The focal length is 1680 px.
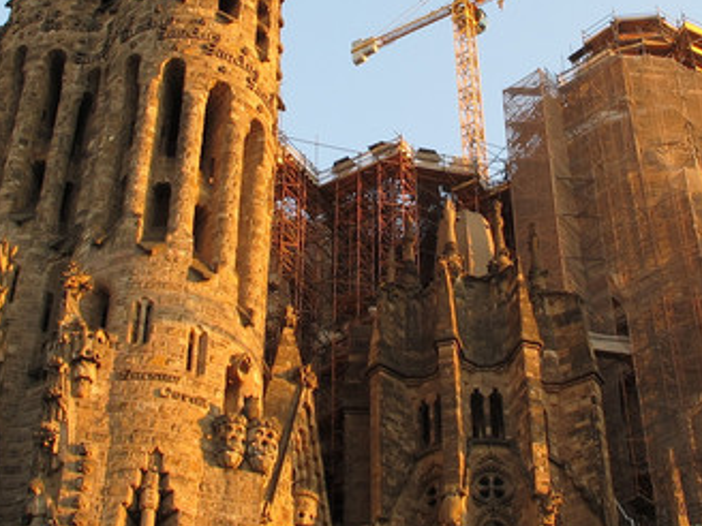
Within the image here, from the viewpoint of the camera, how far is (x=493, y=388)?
3594 cm

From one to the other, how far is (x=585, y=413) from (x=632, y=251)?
7562mm

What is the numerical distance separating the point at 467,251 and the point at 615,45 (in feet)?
49.4

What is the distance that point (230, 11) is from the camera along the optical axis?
38584mm

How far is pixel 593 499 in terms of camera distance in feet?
113

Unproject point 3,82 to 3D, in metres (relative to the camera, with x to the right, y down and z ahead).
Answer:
(-8.30, -4.31, 39.71)

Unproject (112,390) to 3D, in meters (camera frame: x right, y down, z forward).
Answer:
(-4.29, 2.28, 30.28)

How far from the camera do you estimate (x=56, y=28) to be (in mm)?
40159

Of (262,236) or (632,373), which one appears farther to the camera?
(632,373)

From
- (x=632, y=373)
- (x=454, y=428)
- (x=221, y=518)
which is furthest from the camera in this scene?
(x=632, y=373)

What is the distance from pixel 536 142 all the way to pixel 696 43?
11256 mm

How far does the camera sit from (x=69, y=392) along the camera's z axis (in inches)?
1169

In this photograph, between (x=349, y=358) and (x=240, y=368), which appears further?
(x=349, y=358)

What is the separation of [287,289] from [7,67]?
876cm

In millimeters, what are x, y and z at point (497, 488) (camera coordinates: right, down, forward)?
(2948, 4535, 34233)

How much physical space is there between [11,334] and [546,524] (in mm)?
10884

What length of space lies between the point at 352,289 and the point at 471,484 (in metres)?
12.2

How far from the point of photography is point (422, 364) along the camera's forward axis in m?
37.5

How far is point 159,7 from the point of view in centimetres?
3786

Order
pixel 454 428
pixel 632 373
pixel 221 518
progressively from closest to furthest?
pixel 221 518 < pixel 454 428 < pixel 632 373

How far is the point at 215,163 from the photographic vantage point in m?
35.5

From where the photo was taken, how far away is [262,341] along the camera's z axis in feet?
109

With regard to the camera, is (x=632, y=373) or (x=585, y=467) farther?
(x=632, y=373)
